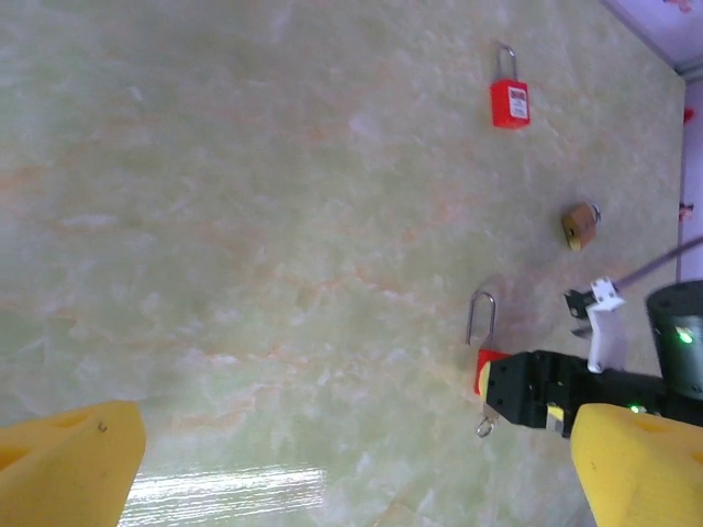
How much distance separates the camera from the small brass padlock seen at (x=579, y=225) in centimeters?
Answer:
51.6 cm
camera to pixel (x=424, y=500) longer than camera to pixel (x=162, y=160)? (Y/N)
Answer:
Y
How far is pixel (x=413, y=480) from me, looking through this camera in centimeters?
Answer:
39.3 cm
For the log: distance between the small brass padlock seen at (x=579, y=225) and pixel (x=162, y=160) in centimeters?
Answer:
46.2 cm
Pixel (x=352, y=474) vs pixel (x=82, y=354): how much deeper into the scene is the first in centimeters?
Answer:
9.8 cm
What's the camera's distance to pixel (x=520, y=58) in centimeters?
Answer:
49.3 cm
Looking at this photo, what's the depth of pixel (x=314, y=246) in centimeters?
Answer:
34.6 cm
